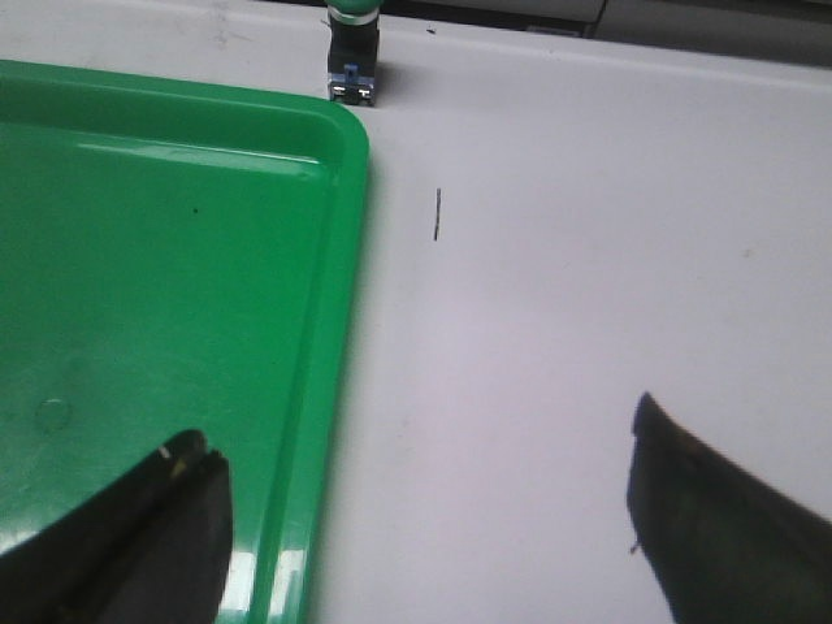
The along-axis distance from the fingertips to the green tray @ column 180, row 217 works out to 0.25 meters.
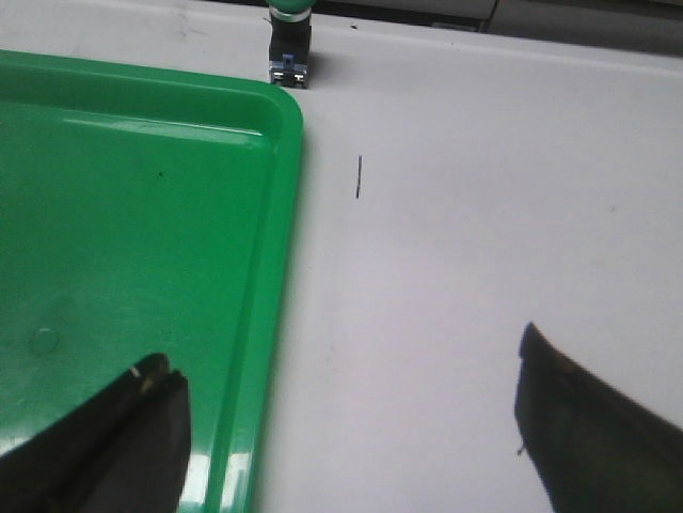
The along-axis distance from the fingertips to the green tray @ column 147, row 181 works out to 0.25 meters.
